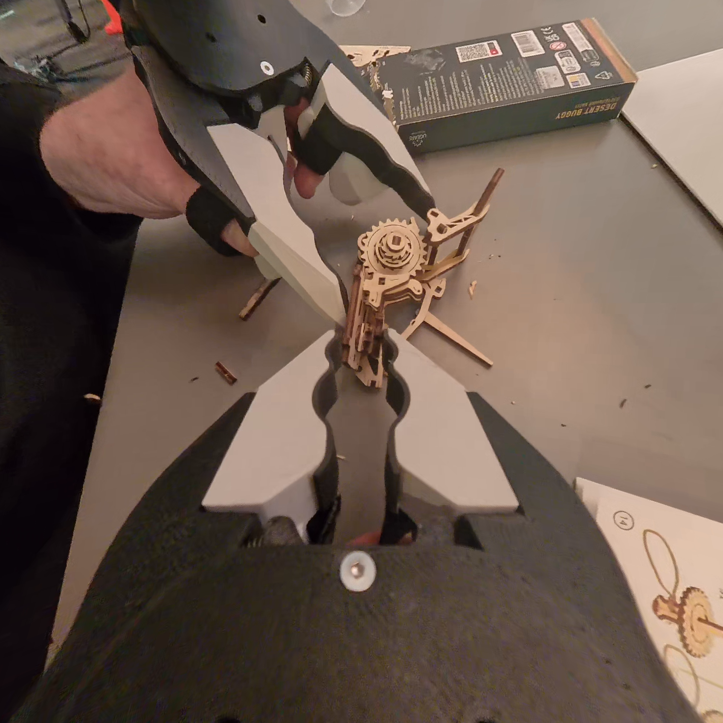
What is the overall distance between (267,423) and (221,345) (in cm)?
14.1

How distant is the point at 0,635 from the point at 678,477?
0.336m

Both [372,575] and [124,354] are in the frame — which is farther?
[124,354]

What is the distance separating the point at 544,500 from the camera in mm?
64

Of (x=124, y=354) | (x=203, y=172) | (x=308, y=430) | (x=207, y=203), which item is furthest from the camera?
(x=124, y=354)

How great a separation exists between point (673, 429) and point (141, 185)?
28.7 centimetres

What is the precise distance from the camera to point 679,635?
100 mm

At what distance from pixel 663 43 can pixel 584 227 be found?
0.206 m

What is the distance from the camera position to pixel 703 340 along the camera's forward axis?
151mm

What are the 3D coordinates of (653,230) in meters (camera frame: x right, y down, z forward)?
(0.173, -0.078, 0.180)

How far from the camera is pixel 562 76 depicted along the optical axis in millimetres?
210

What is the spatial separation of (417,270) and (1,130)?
0.234 meters

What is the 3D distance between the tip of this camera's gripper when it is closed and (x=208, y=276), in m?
0.148

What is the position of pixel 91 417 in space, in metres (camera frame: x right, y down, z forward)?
(-0.180, 0.037, 0.202)

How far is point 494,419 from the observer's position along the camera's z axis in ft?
0.278

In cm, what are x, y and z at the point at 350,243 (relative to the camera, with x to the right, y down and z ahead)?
(-0.8, -8.5, 21.9)

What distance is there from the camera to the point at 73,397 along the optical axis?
199 mm

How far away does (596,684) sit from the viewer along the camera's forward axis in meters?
0.039

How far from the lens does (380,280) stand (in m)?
0.151

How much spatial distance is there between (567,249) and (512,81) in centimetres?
13.5

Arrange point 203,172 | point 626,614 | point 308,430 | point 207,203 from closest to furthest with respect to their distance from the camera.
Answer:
point 626,614 → point 308,430 → point 203,172 → point 207,203

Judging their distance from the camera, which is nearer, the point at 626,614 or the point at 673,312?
the point at 626,614

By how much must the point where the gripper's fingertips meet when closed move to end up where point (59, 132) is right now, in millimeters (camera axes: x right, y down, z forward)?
(-158, -105, 6)

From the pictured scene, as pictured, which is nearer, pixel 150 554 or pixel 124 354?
pixel 150 554

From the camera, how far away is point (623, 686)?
0.127 feet

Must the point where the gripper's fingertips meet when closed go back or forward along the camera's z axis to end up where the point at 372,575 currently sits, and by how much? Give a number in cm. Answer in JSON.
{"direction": "back", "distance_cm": 10.2}

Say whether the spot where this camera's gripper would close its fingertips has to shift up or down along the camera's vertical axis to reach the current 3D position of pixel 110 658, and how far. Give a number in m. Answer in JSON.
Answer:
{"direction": "down", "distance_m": 0.054}
